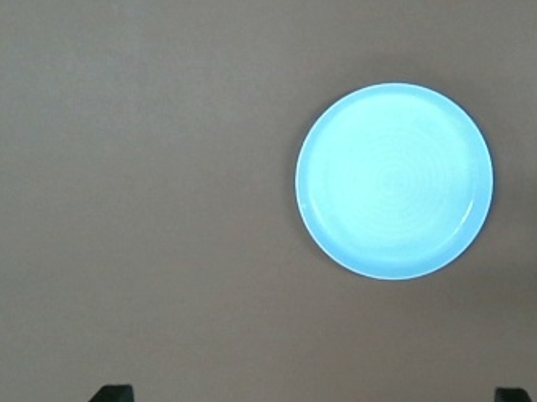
Q: What would you say the width of the pale blue plate is? Answer in a sentence.
A: It's about 18.6 cm across.
Q: distance from camera to the pale blue plate? Answer in a sentence.
A: It's about 58.7 cm away.
